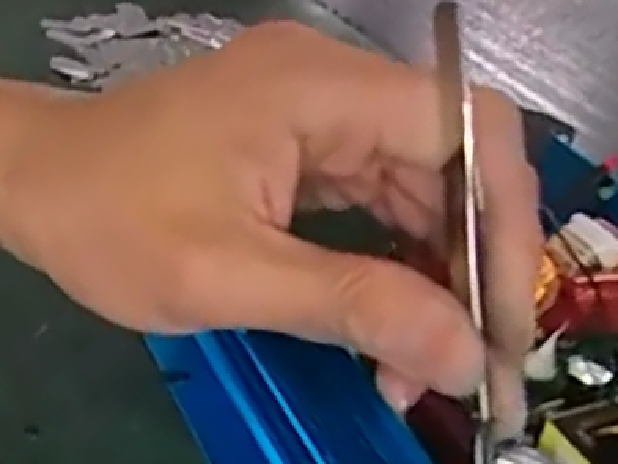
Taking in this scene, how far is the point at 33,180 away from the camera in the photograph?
23.1 cm

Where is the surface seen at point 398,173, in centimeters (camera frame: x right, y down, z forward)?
(1.9, -1.3, 22.0)

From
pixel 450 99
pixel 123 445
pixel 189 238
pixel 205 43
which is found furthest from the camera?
pixel 205 43

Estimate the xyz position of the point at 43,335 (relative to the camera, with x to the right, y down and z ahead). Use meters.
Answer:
(-0.085, 0.033, 0.320)

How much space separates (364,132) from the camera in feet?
0.662

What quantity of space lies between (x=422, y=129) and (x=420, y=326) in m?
0.039

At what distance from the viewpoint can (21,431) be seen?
0.913 ft

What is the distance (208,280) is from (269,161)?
0.028m

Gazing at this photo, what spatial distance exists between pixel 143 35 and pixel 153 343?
24.7 cm

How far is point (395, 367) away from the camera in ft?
0.689

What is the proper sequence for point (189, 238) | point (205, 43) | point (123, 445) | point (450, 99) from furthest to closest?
point (205, 43) > point (123, 445) > point (189, 238) > point (450, 99)

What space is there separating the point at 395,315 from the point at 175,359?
0.122 meters

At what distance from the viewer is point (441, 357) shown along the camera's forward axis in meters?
0.202

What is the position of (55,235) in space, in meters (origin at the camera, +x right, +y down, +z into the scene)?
(-0.057, 0.001, 0.227)

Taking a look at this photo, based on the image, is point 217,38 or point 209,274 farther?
point 217,38

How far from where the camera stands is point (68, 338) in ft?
1.050

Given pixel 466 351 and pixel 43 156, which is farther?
pixel 43 156

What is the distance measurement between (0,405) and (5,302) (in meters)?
0.055

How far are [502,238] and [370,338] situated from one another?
0.034m

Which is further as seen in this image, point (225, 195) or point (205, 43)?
point (205, 43)

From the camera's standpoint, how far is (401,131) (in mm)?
198

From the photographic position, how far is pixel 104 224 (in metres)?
0.219

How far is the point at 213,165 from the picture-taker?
211 millimetres
